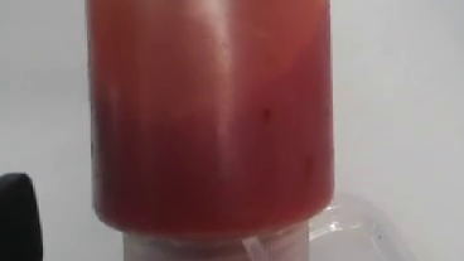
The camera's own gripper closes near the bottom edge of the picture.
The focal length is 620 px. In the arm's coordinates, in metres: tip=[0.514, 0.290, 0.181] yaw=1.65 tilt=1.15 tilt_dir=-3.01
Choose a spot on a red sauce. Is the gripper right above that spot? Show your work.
Red sauce: pixel (211, 158)
Going straight down, the gripper lands at: (279, 249)
Offset right in the picture ≈ -0.010 m
Offset up in the picture ≈ 0.006 m
Picture right, in the arm's axes = (cos(yaw), sin(yaw)) = (cos(1.65), sin(1.65)) = (-0.079, 0.997)
Picture up, in the arm's axes = (-sin(yaw), cos(yaw)) = (-0.997, -0.079)
Move = offset right · picture right + offset up · picture up = -0.010 · (-0.079, 0.997) + 0.006 · (-0.997, -0.079) = (-0.005, -0.010) m
Goal = tip + move = (0.514, 0.290) + (-0.005, -0.010) = (0.509, 0.280) m
Distance to move = √((-0.005)² + (-0.010)²) = 0.011 m
Lined up (within 0.02 m)? 0.011 < 0.02, so yes
